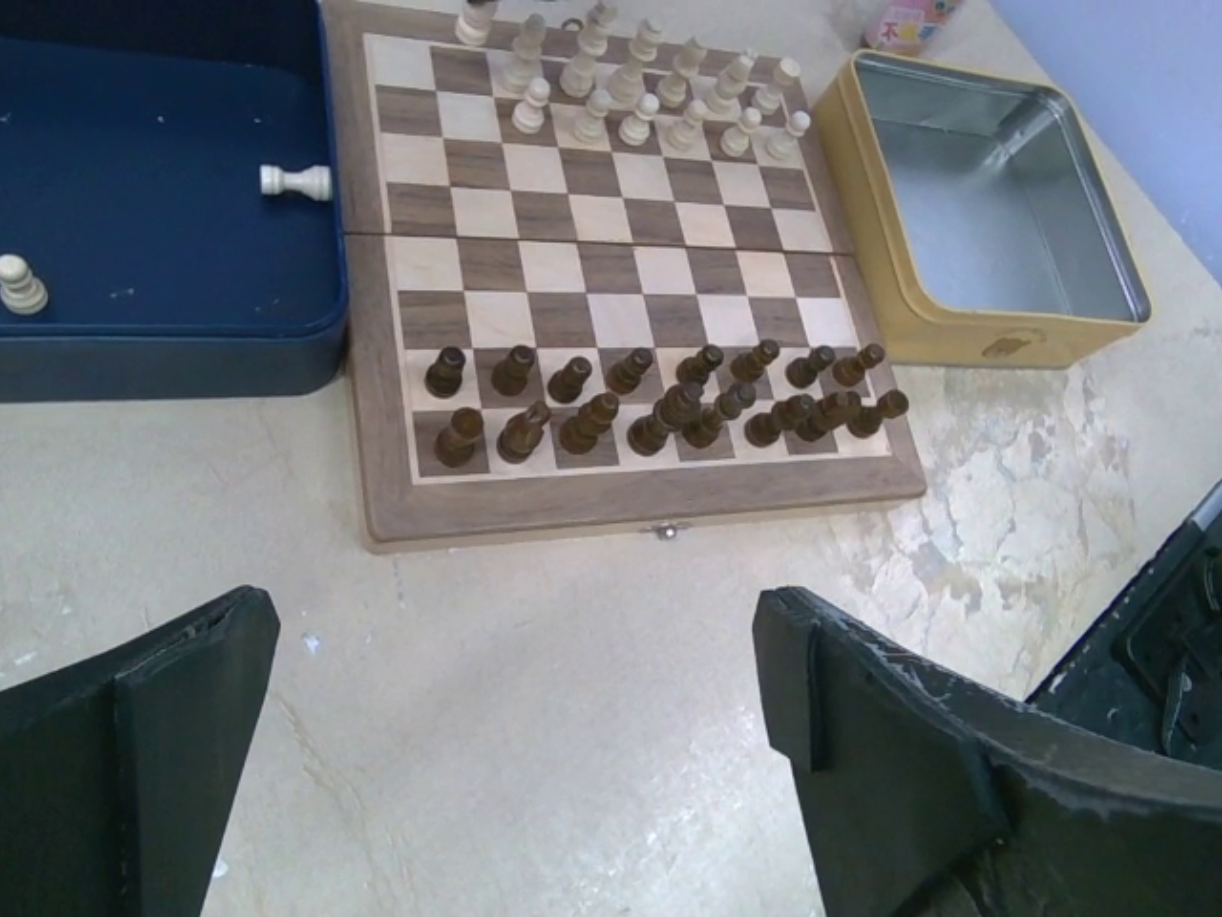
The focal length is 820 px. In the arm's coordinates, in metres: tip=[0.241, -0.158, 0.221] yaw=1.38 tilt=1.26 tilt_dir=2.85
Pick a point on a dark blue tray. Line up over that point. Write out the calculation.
Dark blue tray: at (58, 134)
Where the gripper would land: (390, 725)
Error right in the picture ≈ -0.173 m
Error up in the picture ≈ 0.250 m
Picture right, in the arm's axes = (cos(yaw), sin(yaw)) = (cos(1.38), sin(1.38)) = (0.190, 0.982)
Picture up, in the arm's axes = (-sin(yaw), cos(yaw)) = (-0.982, 0.190)
Move = error right × picture right + error up × picture up = -0.173 × (0.190, 0.982) + 0.250 × (-0.982, 0.190) = (-0.278, -0.122) m
Goal = tip + move = (0.241, -0.158) + (-0.278, -0.122) = (-0.037, -0.280) m
Distance to move = √((-0.278)² + (-0.122)²) = 0.304 m
Lined up before moving (within 0.02 m)? 0.304 ≥ 0.02, so no
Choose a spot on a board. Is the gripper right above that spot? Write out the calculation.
Board: at (552, 243)
Where the gripper would land: (390, 725)
Error right in the picture ≈ 0.056 m
Error up in the picture ≈ 0.228 m
Picture right, in the arm's axes = (cos(yaw), sin(yaw)) = (cos(1.38), sin(1.38)) = (0.190, 0.982)
Picture up, in the arm's axes = (-sin(yaw), cos(yaw)) = (-0.982, 0.190)
Move = error right × picture right + error up × picture up = 0.056 × (0.190, 0.982) + 0.228 × (-0.982, 0.190) = (-0.213, 0.098) m
Goal = tip + move = (0.241, -0.158) + (-0.213, 0.098) = (0.028, -0.060) m
Distance to move = √((-0.213)² + 0.098²) = 0.234 m
Lined up (within 0.02 m)? 0.234 ≥ 0.02, so no
